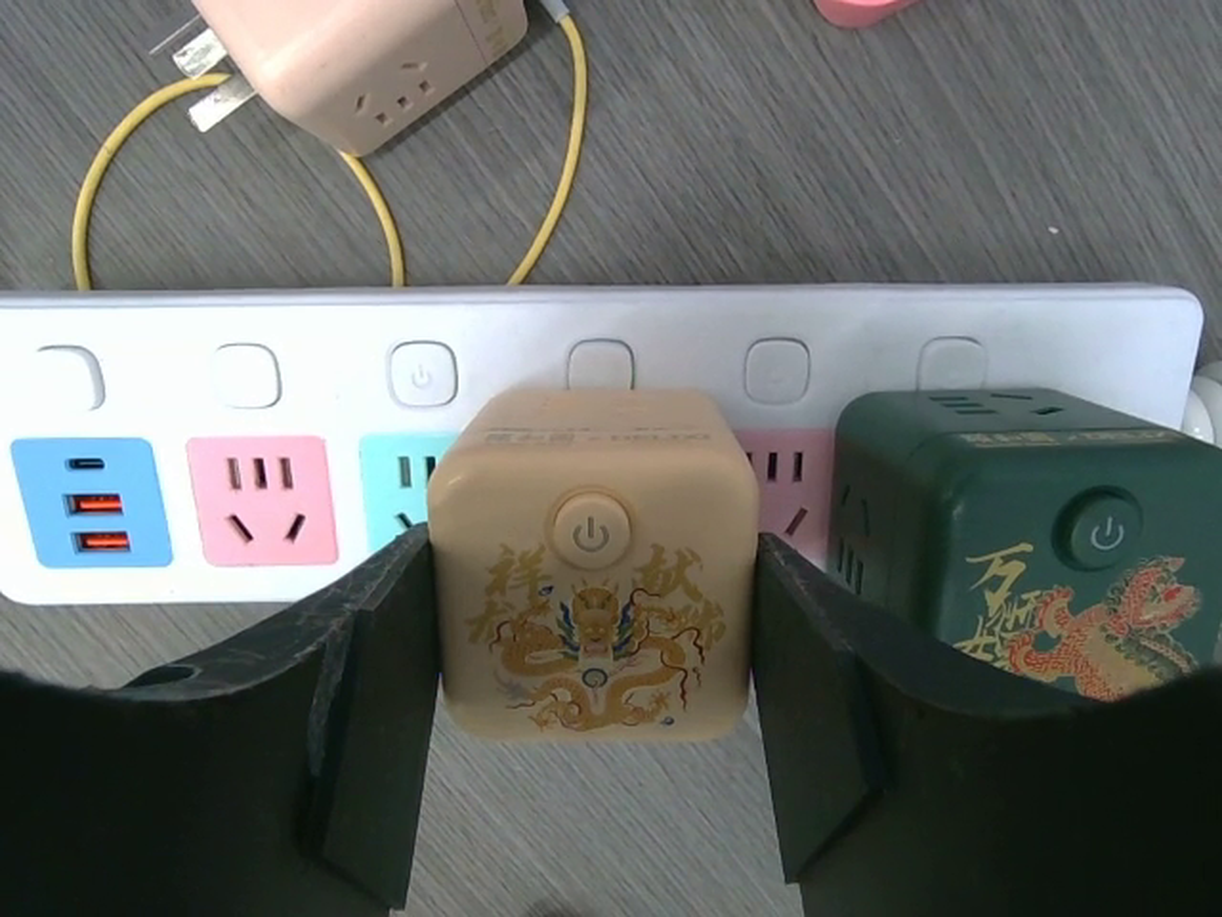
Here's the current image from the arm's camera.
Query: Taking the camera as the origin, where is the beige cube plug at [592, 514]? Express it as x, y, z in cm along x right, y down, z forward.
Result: -0.3, 0.9, 11.9
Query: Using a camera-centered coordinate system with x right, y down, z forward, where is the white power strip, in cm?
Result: -11.5, -1.8, 17.4
